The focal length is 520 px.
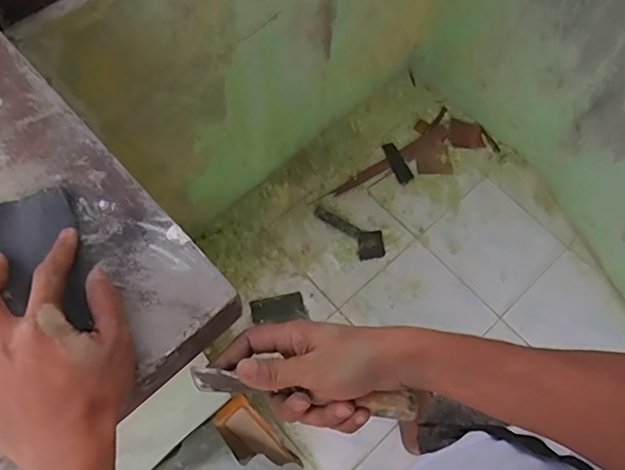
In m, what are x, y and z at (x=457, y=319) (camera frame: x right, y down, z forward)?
(0.385, 0.224, 1.370)

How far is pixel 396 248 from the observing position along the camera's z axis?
1422mm

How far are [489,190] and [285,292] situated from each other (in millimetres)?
629

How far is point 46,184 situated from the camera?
1.417ft

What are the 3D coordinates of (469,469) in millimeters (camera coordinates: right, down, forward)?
(144, 216, 475)

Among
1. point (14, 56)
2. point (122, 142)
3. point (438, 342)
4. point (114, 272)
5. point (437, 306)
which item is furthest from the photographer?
point (437, 306)

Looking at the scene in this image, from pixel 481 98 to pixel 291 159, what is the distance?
0.581 metres

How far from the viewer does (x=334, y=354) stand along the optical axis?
38.1cm

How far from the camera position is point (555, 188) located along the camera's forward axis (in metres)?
1.526

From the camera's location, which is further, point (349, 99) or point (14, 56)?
point (349, 99)

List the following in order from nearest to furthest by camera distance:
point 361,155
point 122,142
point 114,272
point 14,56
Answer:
point 114,272
point 14,56
point 122,142
point 361,155

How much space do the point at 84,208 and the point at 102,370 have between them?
14.7 centimetres

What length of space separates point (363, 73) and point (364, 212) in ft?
1.486

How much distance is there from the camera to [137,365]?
37.9cm

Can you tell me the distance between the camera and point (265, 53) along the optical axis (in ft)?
3.447

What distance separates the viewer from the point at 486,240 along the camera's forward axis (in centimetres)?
142.0

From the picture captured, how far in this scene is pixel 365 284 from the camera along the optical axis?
1.378 meters

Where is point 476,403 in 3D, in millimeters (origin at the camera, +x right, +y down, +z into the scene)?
(120, 123, 377)

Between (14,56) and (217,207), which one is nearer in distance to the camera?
(14,56)

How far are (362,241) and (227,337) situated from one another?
43.9cm

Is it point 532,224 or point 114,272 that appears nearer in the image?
point 114,272

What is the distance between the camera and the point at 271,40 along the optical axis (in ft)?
3.378

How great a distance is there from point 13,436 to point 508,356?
335 millimetres
